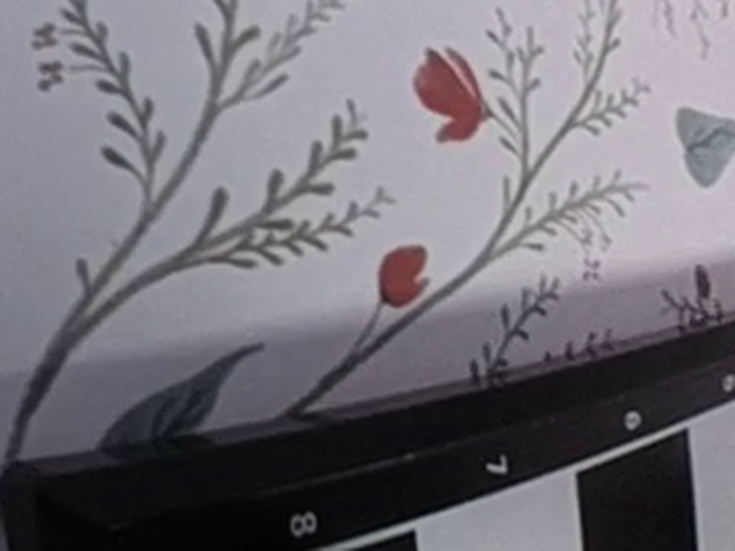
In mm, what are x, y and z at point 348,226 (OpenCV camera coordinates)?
(-3, -7, 133)

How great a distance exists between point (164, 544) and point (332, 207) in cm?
5.8

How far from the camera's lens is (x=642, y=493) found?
138 millimetres

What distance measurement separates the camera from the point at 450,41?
0.492 ft

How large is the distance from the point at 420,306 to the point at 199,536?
0.189ft

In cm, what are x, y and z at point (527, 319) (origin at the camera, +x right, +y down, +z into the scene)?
(2.7, 0.8, 15.4)

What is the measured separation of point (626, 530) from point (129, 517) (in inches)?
3.15

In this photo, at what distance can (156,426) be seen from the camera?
0.366 feet

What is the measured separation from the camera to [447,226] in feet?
0.474

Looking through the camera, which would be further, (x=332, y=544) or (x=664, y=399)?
(x=664, y=399)

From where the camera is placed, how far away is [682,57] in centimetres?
19.5

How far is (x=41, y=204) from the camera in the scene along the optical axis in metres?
0.105

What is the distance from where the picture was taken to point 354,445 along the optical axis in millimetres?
110

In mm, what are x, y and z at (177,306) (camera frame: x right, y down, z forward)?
(-24, 4, 115)

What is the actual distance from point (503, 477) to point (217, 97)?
0.064 meters

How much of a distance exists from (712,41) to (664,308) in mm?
72

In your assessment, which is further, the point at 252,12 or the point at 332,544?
the point at 252,12

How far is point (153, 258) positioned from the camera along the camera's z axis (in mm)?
113

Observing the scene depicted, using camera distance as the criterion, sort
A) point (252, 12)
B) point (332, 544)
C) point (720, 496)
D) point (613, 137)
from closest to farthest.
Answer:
1. point (332, 544)
2. point (252, 12)
3. point (720, 496)
4. point (613, 137)

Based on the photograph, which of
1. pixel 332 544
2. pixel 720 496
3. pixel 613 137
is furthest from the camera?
pixel 613 137

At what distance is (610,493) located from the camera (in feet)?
0.435

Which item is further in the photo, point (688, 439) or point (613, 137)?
point (613, 137)

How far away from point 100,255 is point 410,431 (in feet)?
0.147
